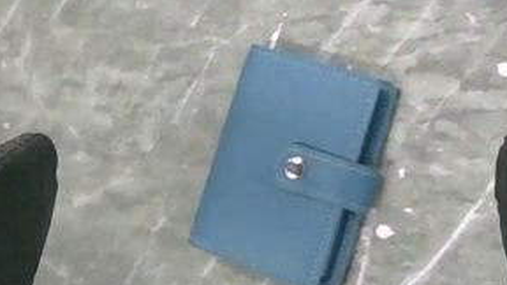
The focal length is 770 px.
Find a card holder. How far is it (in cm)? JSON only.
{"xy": [296, 180], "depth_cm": 35.9}
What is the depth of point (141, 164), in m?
0.413
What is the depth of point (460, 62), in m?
0.364
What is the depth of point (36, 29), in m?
0.454
